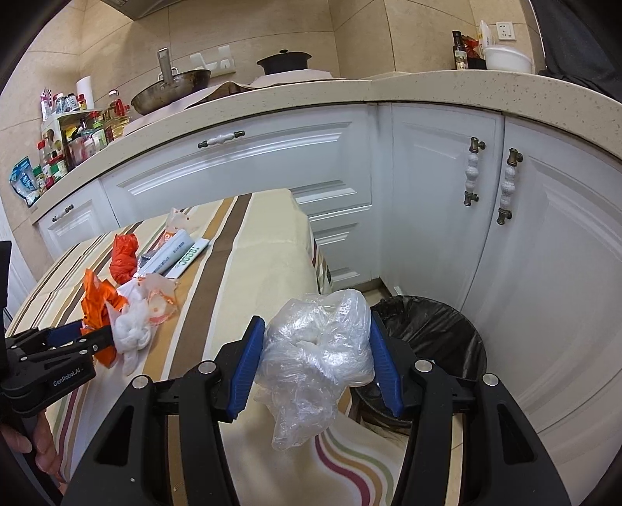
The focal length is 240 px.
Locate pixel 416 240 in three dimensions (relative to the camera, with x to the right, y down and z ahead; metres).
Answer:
(0.271, -0.057, 0.594)

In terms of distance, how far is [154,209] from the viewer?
55.9 cm

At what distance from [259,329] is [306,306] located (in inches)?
1.03

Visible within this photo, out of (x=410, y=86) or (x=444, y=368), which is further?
(x=444, y=368)

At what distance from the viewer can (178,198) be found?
0.562 m

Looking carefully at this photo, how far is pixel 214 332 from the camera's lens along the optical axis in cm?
18.3

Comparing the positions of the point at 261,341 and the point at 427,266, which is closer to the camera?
the point at 261,341

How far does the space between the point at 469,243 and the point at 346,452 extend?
1.355ft

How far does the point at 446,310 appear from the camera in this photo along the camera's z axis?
44.5 centimetres

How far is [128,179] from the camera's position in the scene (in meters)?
0.484

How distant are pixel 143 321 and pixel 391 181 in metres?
0.659

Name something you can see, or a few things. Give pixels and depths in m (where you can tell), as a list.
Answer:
- speckled counter [467,89]: 0.237 m
- crumpled clear plastic bag [318,342]
- black liner [439,323]: 0.447 m

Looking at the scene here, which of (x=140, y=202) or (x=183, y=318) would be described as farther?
(x=140, y=202)

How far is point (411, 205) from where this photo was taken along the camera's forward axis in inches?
22.34

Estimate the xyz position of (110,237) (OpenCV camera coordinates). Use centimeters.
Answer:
(-51.4, -6.2, 43.7)

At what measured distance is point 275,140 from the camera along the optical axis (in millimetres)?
553

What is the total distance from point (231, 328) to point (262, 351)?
96mm

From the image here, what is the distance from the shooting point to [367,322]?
0.107 meters
